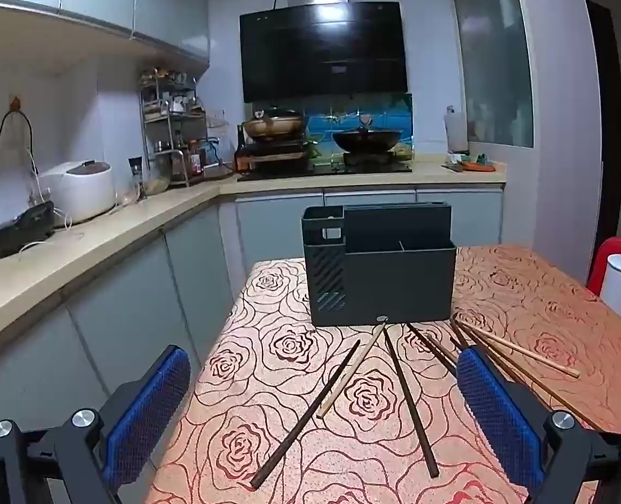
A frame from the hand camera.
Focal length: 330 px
[request] How much more distant than point column 314, row 331 is point column 130, row 83 (inches)?
[reply] 29.3
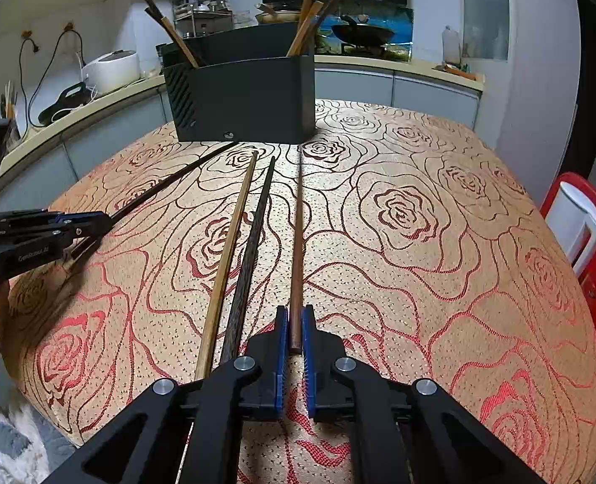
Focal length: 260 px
[request] How much more distant than point column 384, row 278 is point column 463, row 98 (inches)?
[reply] 25.5
